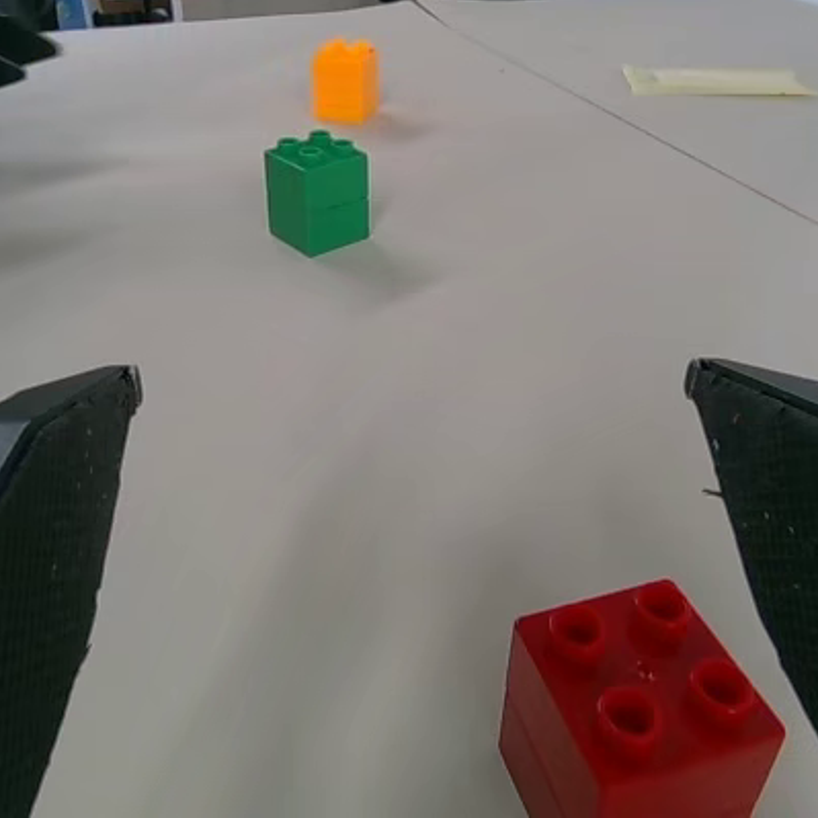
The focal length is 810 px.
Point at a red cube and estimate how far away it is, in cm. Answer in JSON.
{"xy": [634, 720], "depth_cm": 12.2}
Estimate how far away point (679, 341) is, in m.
0.275
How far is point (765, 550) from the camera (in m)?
0.086
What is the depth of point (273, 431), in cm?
23.8
